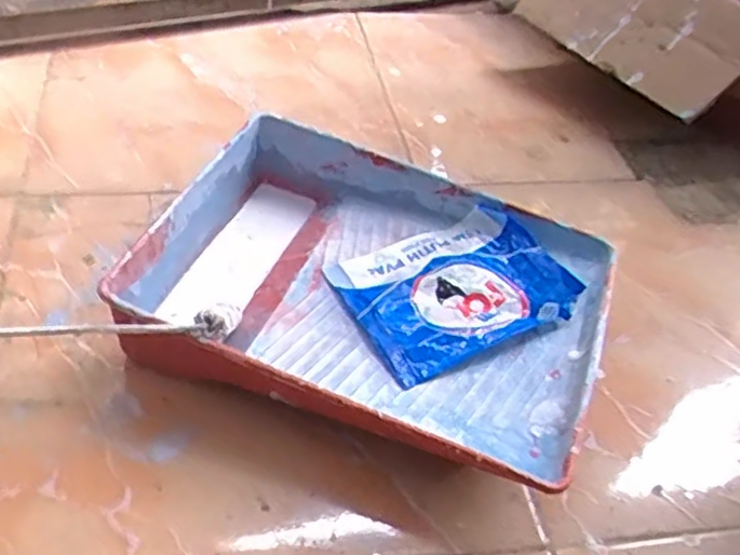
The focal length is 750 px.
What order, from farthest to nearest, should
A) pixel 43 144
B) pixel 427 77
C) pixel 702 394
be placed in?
1. pixel 427 77
2. pixel 43 144
3. pixel 702 394

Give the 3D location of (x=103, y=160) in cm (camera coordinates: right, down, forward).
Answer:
(-28.4, -12.5, 78.2)

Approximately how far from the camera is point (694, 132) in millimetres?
864

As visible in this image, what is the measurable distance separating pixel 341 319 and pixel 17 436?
0.264m

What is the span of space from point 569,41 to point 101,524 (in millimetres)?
783

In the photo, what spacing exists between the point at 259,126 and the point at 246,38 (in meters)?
0.353

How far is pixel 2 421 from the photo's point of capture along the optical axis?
1.778 feet

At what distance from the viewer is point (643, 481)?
0.578 meters

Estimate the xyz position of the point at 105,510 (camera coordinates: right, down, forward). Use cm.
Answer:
(-18.1, 15.9, 50.1)

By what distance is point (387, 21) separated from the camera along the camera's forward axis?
3.564 feet

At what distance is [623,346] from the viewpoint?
663 millimetres

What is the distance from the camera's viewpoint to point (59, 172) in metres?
0.754

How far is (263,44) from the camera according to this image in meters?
1.017

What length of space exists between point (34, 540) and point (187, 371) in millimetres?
155

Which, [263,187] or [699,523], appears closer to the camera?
[699,523]

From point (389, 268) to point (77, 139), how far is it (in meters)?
0.388

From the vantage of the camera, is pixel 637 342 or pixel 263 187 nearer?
pixel 637 342

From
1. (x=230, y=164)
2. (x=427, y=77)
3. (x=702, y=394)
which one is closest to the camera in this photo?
(x=702, y=394)

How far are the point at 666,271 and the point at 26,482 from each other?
0.602 metres

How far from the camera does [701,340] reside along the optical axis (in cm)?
68.6

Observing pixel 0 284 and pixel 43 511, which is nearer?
pixel 43 511

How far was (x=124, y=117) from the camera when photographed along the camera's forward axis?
2.756 ft

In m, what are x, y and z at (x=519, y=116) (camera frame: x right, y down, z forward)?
(0.187, -0.203, 0.951)
